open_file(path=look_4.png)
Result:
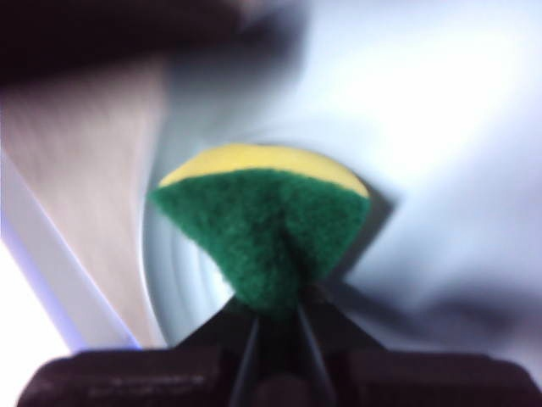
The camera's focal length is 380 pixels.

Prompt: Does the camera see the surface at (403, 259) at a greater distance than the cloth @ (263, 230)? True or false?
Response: True

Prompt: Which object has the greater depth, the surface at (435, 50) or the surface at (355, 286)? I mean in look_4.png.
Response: surface at (355, 286)

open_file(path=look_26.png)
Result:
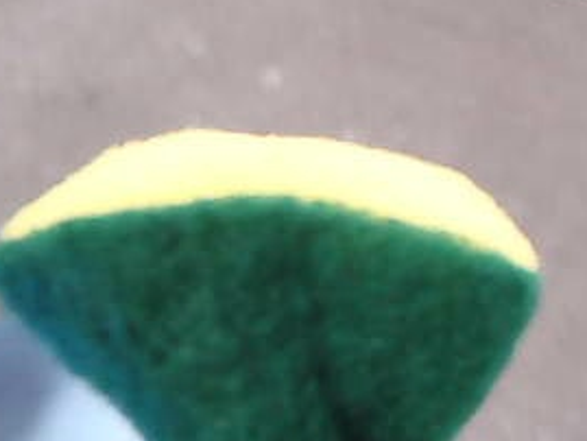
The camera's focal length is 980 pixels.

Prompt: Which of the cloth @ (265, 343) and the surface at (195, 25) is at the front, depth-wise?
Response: cloth @ (265, 343)

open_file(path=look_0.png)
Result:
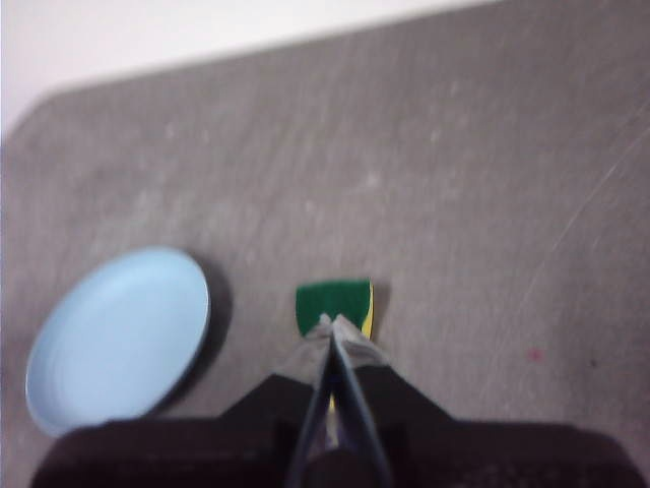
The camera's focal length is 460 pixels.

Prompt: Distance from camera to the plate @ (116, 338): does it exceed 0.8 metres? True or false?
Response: False

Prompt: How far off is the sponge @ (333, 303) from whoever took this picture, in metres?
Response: 0.383

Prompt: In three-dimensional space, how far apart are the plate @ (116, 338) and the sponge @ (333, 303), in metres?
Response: 0.250

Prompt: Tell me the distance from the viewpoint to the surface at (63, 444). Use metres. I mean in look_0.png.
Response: 0.054

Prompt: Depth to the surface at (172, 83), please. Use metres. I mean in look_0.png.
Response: 0.805

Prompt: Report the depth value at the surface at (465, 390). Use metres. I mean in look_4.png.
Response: 0.054

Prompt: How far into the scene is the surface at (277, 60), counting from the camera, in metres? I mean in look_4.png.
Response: 0.121

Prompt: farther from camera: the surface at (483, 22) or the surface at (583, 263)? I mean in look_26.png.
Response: surface at (483, 22)

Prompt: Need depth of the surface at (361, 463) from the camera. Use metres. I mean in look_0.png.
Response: 0.081

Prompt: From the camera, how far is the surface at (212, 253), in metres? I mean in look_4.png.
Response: 0.101

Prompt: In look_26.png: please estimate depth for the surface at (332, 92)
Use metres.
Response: 0.670

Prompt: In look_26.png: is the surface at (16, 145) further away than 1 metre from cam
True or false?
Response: False

